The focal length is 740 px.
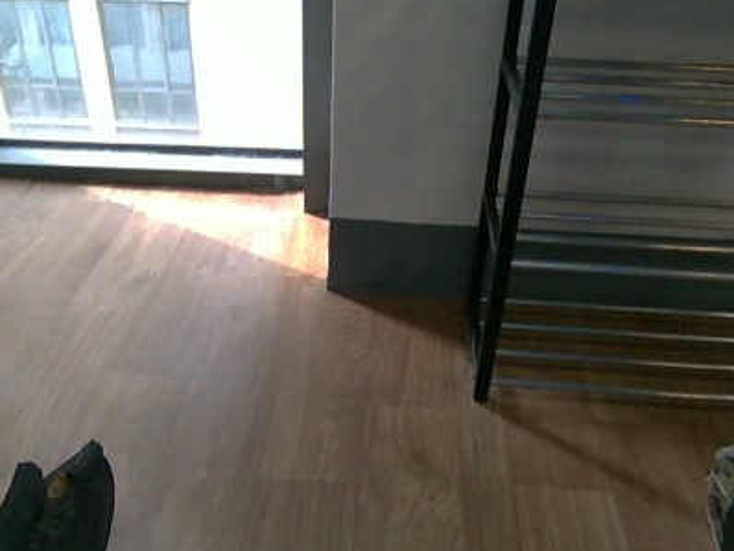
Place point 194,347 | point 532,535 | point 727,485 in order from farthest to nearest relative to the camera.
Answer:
point 194,347 → point 532,535 → point 727,485

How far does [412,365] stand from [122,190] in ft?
2.410

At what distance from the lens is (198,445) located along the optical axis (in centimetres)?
80.9

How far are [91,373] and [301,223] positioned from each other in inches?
19.34

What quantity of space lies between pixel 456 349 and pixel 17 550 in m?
0.923

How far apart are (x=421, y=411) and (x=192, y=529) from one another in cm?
29.9

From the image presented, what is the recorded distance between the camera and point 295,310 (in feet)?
3.451

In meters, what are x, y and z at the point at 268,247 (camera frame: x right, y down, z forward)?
(-0.163, -0.045, 1.212)

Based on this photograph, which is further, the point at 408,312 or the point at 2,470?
the point at 408,312

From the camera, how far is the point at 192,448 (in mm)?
803

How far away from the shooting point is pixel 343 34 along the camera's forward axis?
89.5 centimetres

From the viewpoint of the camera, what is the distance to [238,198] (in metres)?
1.369

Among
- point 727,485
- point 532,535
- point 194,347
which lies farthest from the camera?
point 194,347

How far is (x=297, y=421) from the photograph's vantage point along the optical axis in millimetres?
850

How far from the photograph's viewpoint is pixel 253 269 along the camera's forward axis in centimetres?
114.7

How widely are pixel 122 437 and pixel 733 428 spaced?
70.8cm

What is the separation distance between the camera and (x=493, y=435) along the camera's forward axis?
0.835 meters

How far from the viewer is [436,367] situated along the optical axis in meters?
0.946

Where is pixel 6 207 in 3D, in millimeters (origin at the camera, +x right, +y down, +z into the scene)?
(-651, -123, 1307)

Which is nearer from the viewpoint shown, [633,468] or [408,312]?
[633,468]

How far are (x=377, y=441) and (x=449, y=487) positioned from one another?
101 millimetres

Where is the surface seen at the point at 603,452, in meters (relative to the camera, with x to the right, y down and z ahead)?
(0.263, 0.197, 0.817)
